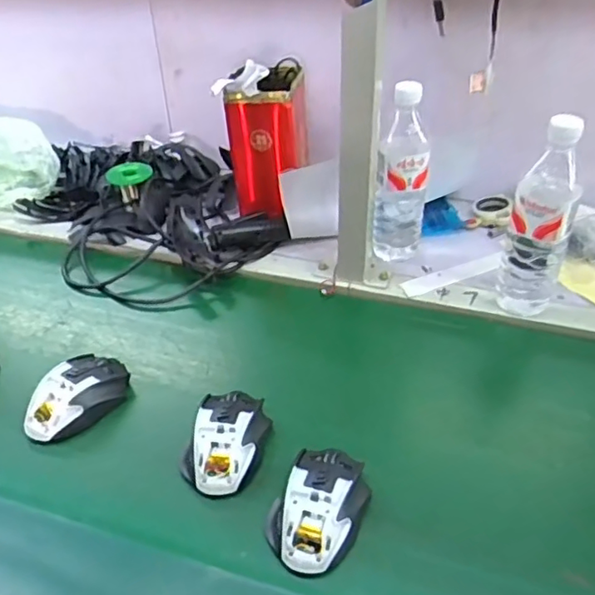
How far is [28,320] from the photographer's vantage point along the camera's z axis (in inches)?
29.31

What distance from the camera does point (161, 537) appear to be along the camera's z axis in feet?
1.619

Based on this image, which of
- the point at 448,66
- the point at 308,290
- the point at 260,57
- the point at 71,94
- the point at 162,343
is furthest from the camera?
the point at 71,94

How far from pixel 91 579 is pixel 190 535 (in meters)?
0.084

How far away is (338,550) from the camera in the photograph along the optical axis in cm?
46.7

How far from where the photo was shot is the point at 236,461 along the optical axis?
1.750 ft

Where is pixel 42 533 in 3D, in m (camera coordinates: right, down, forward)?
(-0.218, 0.201, 0.495)

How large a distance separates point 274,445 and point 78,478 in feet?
0.619

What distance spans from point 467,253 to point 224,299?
34.1 centimetres

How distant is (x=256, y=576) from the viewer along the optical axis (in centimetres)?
46.2

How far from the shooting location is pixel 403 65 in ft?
2.840

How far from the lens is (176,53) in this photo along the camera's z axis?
0.988m

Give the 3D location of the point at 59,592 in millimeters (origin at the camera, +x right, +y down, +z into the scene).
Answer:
(-187, 231, 451)

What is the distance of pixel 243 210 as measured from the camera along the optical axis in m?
0.894

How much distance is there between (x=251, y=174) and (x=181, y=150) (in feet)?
0.640

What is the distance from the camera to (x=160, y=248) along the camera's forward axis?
82.1 cm

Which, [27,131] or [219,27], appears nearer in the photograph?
[219,27]

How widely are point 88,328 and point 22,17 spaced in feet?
2.141

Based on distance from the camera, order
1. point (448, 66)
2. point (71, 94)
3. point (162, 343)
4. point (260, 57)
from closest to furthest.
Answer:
point (162, 343), point (448, 66), point (260, 57), point (71, 94)

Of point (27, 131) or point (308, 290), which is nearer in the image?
point (308, 290)

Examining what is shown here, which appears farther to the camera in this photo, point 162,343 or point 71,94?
point 71,94

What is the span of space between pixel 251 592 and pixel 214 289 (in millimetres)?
440

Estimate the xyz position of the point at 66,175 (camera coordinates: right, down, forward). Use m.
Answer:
(-0.397, -0.209, 1.029)
